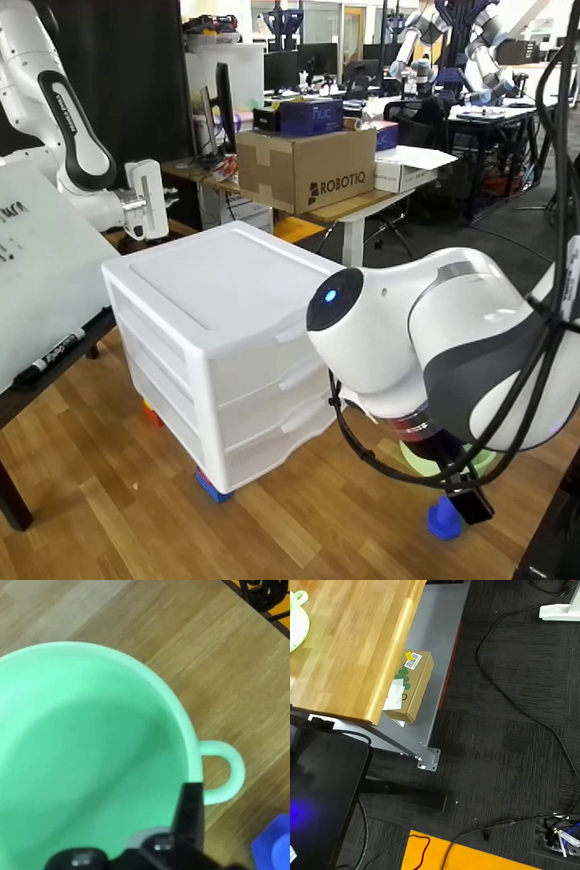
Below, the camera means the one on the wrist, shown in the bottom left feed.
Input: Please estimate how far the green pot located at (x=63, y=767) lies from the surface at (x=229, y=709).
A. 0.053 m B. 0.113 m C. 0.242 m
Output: B
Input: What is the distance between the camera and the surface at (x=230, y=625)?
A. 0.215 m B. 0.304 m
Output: B
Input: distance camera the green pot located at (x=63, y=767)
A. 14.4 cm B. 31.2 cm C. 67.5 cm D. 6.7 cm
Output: B
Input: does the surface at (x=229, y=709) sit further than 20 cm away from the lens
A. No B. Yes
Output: B
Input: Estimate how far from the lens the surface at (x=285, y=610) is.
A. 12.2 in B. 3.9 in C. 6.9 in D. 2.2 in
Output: A
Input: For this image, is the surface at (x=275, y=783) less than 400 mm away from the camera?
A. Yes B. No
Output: A
